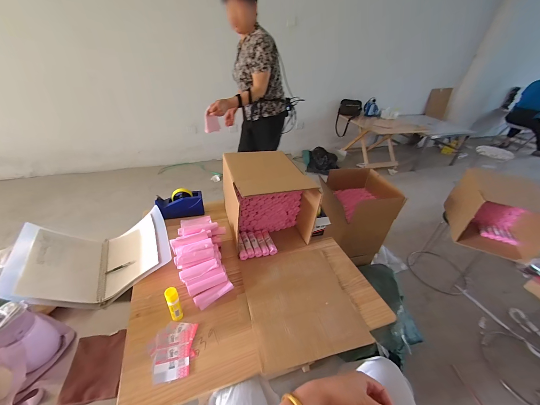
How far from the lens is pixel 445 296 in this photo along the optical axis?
1.25 meters

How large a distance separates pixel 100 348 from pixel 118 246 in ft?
1.26

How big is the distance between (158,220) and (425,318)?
1405mm

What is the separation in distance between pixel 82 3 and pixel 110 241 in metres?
2.07

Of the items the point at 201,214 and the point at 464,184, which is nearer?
the point at 201,214

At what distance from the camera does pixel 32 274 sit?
675 mm

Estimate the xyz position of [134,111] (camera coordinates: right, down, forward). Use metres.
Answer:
(-1.333, -0.896, 2.238)

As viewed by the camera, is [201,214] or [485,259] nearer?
[201,214]

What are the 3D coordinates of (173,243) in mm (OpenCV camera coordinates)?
(-322, 137, 760)

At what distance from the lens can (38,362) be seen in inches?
23.15

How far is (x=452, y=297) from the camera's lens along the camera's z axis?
49.33 inches

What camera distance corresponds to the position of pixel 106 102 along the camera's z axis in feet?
7.17

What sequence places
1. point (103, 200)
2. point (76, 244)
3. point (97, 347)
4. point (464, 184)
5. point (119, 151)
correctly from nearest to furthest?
1. point (97, 347)
2. point (76, 244)
3. point (464, 184)
4. point (103, 200)
5. point (119, 151)

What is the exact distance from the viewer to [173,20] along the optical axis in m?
1.94

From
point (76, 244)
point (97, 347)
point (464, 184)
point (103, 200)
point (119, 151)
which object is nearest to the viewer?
point (97, 347)

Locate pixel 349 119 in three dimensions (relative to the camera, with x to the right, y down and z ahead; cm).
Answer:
(92.3, -96.3, 263.7)

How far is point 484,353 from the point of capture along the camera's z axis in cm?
106.4

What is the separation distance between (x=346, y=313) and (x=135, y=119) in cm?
252.8

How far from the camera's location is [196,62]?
80.71 inches

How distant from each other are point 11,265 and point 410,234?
2.22 metres

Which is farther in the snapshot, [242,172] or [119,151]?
[119,151]

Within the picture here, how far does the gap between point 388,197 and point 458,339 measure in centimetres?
77.0

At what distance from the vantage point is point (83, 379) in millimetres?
572
